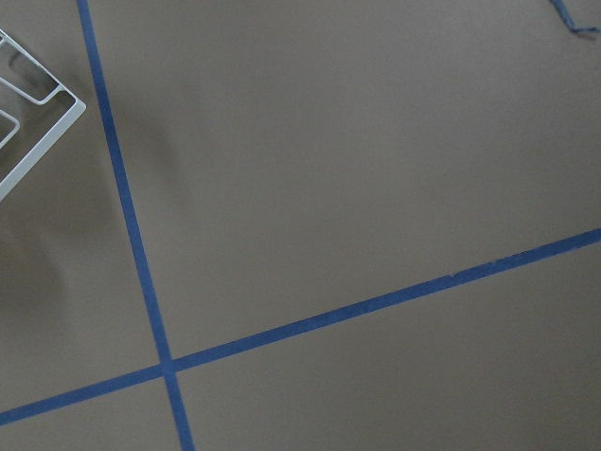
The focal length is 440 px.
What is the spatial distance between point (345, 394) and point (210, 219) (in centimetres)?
17.8

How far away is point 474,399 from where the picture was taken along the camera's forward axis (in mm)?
328

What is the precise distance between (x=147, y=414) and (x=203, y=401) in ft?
0.159

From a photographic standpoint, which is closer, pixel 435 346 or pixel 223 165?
pixel 435 346

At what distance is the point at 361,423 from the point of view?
335 mm

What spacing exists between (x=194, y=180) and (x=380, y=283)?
178 millimetres

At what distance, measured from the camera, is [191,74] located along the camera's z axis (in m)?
0.390

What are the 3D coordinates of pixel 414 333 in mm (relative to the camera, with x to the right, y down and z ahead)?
(88, 83, 339)

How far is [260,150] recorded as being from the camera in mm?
373

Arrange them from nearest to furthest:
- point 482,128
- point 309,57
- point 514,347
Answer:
point 514,347 < point 482,128 < point 309,57

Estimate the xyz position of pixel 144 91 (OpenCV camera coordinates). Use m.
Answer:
(-0.139, -0.119, 0.393)

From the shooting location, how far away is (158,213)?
1.234 ft

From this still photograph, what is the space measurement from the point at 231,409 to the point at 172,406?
48mm

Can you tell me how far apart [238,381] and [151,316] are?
9.0 centimetres

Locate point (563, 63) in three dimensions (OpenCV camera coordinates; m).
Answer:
(0.212, -0.130, 0.354)

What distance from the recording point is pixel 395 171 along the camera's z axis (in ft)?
1.174

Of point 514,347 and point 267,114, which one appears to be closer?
point 514,347

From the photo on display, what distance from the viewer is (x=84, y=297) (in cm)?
37.3

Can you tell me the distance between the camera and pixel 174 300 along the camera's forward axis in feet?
1.195

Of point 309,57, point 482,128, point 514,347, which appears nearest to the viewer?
point 514,347

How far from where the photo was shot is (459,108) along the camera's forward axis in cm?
35.9

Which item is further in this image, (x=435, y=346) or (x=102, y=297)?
(x=102, y=297)

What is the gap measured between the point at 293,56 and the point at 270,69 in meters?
0.023
